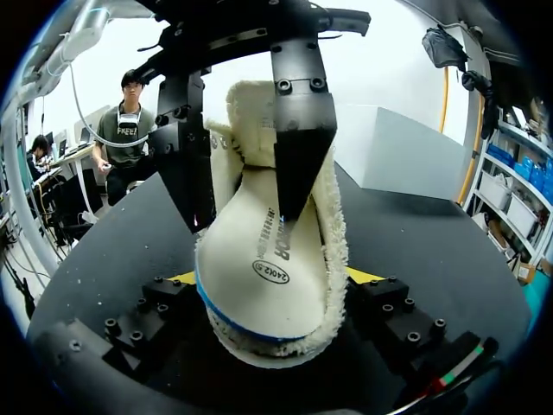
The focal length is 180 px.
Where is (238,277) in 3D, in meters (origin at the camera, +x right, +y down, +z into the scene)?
(-0.015, 0.029, 0.067)

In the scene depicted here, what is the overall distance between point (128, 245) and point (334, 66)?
1.40m

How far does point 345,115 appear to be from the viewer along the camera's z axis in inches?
13.32

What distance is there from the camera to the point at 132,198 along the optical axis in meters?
0.21

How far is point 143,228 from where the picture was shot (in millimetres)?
156

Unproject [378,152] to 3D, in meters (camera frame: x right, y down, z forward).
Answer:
(0.163, -0.087, 0.255)

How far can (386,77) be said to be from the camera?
898 millimetres

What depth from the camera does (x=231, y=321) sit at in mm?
51

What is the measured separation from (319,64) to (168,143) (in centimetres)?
8.0

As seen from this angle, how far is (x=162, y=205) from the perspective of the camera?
0.20 meters

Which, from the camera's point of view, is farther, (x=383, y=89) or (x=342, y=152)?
(x=383, y=89)

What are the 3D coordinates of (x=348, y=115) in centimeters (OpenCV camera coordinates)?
(14.5, -18.6, 32.1)

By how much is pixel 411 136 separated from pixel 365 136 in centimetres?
8.9

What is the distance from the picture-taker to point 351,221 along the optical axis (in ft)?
0.65

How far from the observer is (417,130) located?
8.91 inches

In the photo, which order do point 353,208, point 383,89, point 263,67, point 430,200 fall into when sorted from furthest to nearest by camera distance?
point 263,67 → point 383,89 → point 430,200 → point 353,208

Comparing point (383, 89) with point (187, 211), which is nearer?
point (187, 211)

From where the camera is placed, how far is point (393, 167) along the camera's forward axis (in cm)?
26.7

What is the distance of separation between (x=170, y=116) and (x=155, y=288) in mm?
86

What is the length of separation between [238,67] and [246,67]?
7.1 centimetres

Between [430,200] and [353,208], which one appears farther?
[430,200]

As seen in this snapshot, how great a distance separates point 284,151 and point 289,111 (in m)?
0.02

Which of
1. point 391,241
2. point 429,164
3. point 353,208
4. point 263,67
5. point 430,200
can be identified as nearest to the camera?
point 391,241
